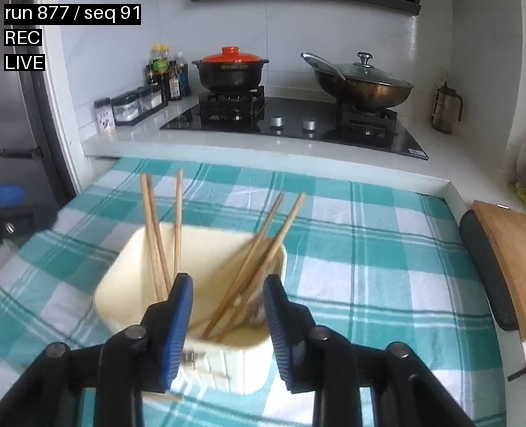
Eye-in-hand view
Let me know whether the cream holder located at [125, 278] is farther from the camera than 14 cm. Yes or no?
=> Yes
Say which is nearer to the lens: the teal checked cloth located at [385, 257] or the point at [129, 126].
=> The teal checked cloth located at [385, 257]
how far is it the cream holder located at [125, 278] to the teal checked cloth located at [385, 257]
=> 39.1 cm
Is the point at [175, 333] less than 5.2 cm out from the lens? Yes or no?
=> No
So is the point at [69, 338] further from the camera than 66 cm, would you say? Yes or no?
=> No
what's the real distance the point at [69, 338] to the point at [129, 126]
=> 69.9 cm
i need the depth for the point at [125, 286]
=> 24.4 cm
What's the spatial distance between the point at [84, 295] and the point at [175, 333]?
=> 35.7 cm
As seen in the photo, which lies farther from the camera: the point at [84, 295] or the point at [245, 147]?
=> The point at [245, 147]
